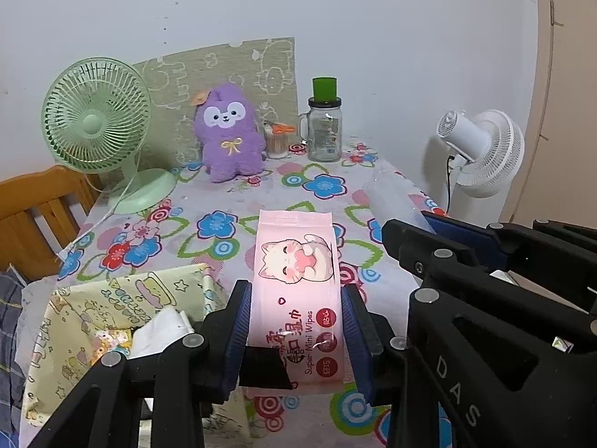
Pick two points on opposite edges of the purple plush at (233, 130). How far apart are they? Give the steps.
True size ≈ 12.6 cm
Edges: (199, 140), (255, 124)
Apparent size = √((255 − 199)² + (140 − 124)²) = 58 px
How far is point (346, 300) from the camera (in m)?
0.107
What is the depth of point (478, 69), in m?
0.725
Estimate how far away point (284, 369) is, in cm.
9.9
